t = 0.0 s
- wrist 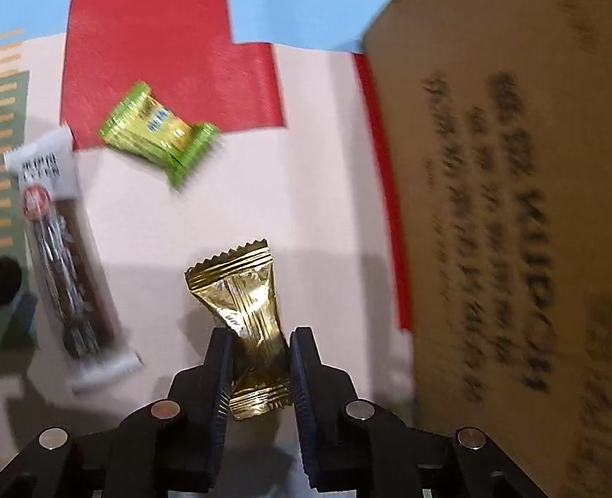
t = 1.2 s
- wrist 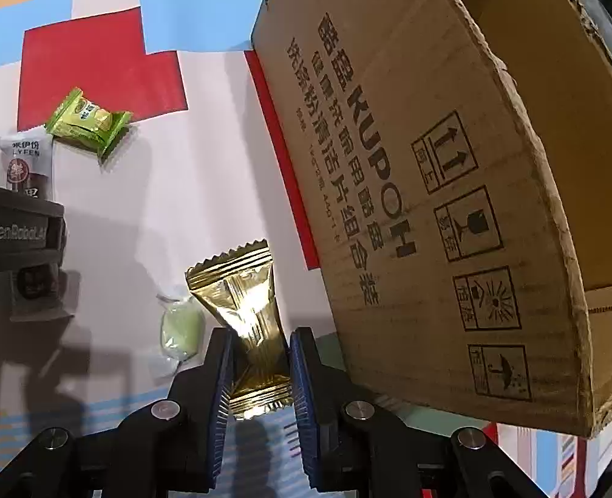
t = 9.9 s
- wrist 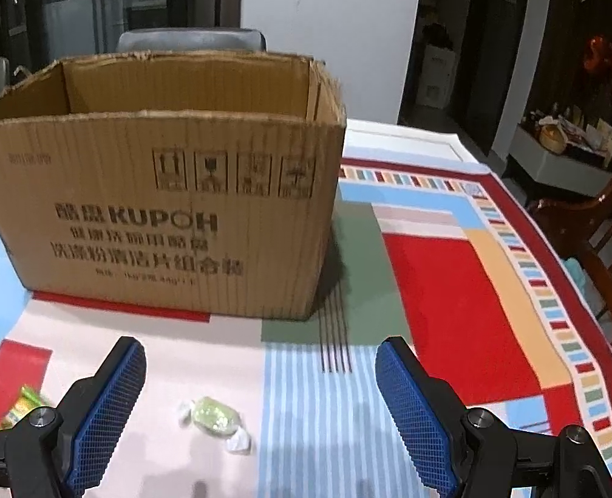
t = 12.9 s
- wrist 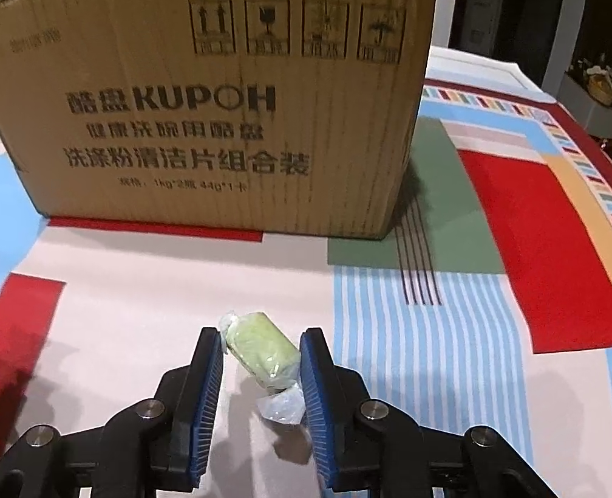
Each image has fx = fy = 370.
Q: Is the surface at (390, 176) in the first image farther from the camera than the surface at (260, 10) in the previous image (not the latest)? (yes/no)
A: no
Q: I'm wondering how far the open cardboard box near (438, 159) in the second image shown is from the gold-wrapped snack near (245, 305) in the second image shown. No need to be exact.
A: 7cm
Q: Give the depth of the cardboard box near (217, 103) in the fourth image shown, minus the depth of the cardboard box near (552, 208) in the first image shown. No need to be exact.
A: 5cm
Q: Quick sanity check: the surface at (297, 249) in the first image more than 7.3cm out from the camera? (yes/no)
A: yes
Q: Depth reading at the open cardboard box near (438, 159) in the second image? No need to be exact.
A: 10cm
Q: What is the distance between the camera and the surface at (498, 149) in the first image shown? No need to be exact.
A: 12cm
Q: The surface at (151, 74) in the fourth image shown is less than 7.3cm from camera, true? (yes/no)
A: no
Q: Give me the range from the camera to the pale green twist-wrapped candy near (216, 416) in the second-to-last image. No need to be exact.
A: 19cm
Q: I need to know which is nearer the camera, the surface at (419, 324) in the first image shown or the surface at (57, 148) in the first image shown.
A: the surface at (57, 148) in the first image shown
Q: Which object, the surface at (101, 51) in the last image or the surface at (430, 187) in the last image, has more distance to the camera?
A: the surface at (430, 187) in the last image
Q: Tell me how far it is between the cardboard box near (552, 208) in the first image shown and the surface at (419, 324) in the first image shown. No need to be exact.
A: 10cm
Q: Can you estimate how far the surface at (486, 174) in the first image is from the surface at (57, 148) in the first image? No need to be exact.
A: 16cm
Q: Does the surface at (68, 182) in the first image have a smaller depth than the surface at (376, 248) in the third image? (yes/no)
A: yes
